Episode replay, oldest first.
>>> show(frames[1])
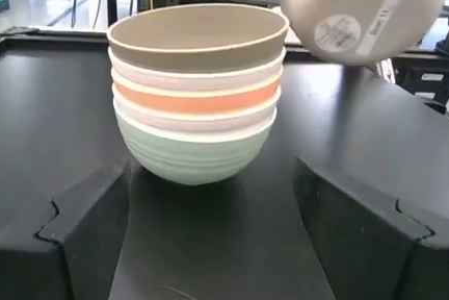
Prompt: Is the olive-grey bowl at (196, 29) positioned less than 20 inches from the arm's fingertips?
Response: yep

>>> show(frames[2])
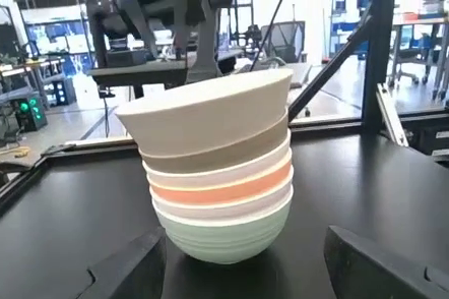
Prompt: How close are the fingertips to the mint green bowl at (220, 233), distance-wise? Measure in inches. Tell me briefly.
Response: Approximately 7.0 inches.

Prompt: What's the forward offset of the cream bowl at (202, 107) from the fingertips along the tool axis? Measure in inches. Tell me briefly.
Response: I'd say 5.8 inches.

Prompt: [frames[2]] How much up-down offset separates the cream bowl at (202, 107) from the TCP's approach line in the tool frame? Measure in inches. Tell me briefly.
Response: Move 1.1 inches up.

